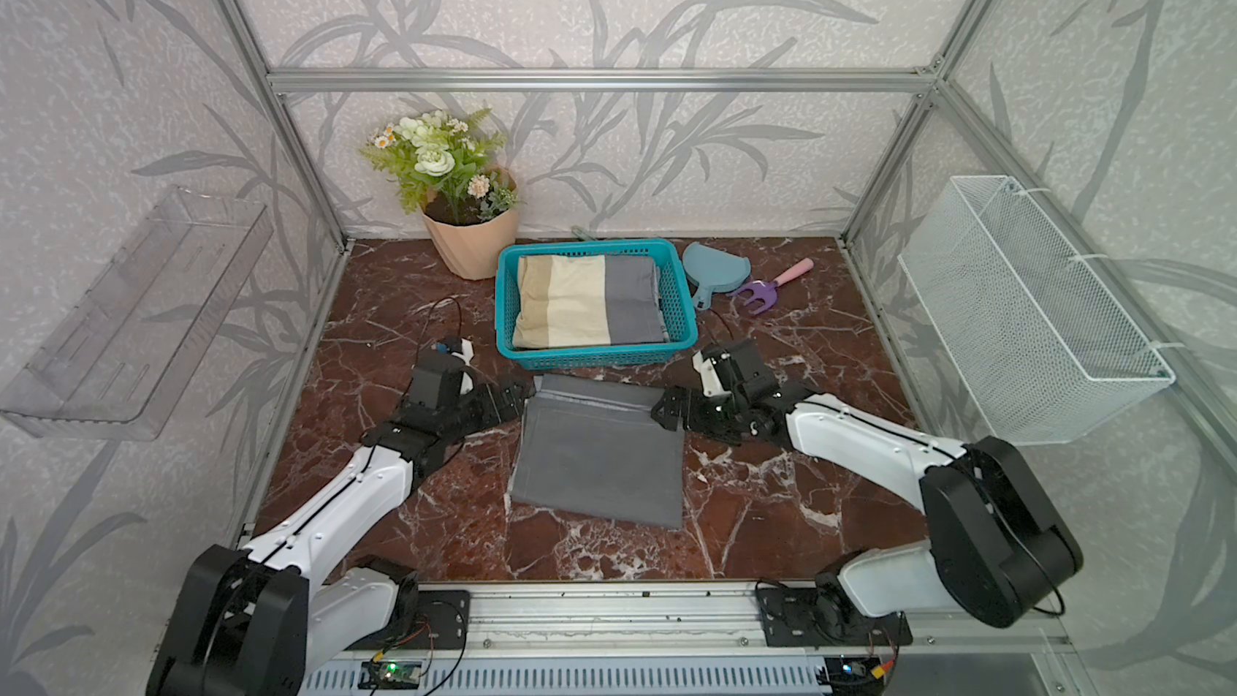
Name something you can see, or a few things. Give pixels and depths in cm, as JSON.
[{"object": "pink handled brush", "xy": [804, 265], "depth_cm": 116.6}]
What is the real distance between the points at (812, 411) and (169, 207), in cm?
89.2
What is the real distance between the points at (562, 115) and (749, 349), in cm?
58.5
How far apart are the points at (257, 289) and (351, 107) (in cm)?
37.9
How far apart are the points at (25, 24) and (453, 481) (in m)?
0.774
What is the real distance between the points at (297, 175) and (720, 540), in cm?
103.5
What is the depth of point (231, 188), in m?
0.903
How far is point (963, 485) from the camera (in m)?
0.447
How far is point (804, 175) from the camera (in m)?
1.165
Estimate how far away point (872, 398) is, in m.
0.977
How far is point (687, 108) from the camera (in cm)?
104.0
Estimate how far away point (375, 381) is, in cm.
99.9
